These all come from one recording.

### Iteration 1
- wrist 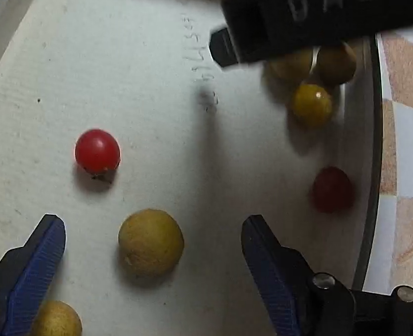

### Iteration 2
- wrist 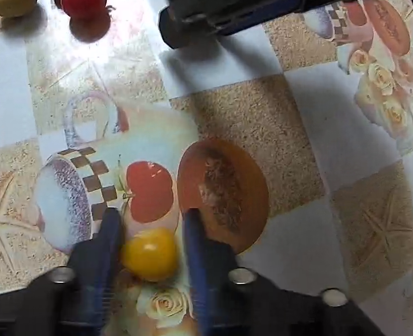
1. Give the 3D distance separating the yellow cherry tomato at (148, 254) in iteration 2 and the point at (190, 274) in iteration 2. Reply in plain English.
I get 29 mm.
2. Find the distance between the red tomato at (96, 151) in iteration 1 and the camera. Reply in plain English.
I'd say 121 mm.
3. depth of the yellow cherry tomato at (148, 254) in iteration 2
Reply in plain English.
I'd estimate 113 mm.
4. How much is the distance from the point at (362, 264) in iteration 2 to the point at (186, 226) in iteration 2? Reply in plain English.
Somewhere around 104 mm.
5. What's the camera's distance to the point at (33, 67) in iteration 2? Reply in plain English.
I'd estimate 127 mm.
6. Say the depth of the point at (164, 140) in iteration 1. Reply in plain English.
Approximately 145 mm.
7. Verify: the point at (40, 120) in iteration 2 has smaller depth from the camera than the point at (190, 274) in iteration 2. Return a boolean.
false
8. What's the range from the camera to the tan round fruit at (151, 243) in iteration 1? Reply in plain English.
Roughly 114 mm from the viewpoint.
